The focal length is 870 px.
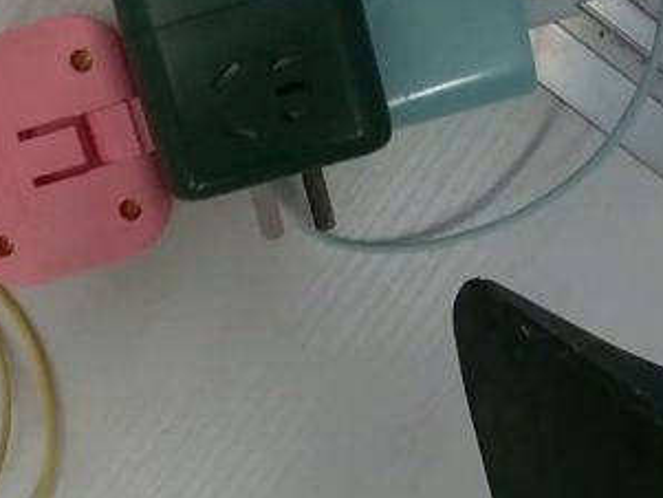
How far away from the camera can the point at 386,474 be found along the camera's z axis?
29.2 cm

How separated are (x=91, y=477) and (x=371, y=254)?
0.382ft

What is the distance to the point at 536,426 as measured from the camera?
119 millimetres

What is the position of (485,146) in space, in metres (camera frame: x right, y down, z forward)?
(0.046, -0.031, 0.269)

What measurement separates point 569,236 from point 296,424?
0.104 meters

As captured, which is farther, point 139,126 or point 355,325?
point 355,325

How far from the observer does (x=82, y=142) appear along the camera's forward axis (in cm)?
21.4

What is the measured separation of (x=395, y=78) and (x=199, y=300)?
9.5 cm

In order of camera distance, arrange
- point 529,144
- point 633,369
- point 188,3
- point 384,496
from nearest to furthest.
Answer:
point 633,369
point 188,3
point 529,144
point 384,496

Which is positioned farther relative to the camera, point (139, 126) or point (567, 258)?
point (567, 258)

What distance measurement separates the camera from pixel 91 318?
0.267 metres

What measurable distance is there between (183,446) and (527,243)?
0.126 meters

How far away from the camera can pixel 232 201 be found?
26.4 cm

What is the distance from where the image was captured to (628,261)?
0.284 metres

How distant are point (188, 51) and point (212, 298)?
0.312 ft

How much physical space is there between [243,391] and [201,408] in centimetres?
1.5

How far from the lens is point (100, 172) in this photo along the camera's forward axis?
0.708 ft

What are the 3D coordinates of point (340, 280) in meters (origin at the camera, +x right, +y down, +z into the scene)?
(0.002, 0.010, 0.274)

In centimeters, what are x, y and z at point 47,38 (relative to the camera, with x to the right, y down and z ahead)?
(-7.1, -5.2, 20.6)

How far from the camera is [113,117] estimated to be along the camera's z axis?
0.213 m

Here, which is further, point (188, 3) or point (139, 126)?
point (139, 126)

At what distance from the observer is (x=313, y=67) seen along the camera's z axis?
7.94 inches

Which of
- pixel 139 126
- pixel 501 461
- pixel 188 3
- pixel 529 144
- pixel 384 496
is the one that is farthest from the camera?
pixel 384 496
